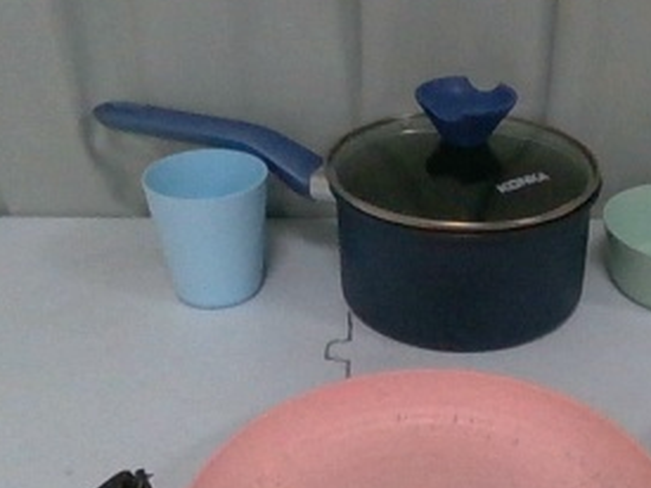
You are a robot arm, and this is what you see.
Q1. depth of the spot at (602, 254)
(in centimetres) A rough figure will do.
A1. Estimated at 67 centimetres.

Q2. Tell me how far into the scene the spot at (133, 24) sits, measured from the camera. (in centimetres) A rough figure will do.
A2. About 64 centimetres.

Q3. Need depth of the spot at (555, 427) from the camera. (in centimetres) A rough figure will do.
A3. About 48 centimetres from the camera.

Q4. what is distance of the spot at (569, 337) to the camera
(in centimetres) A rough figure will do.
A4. Approximately 58 centimetres.

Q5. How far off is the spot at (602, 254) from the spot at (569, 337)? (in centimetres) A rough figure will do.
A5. It's about 12 centimetres.

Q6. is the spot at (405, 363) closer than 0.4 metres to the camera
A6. nope

